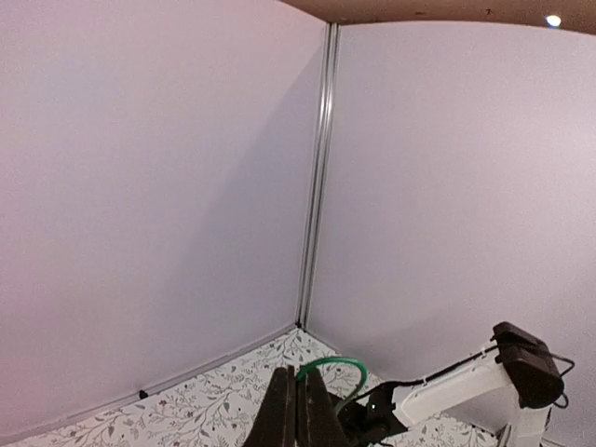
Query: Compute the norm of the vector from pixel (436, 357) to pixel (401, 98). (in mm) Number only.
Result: 661
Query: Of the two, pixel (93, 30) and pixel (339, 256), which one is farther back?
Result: pixel (339, 256)
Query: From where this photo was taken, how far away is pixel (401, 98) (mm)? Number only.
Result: 701
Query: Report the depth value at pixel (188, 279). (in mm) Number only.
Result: 694
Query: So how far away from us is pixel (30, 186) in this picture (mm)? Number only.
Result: 401
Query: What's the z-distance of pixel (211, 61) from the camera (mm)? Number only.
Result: 584
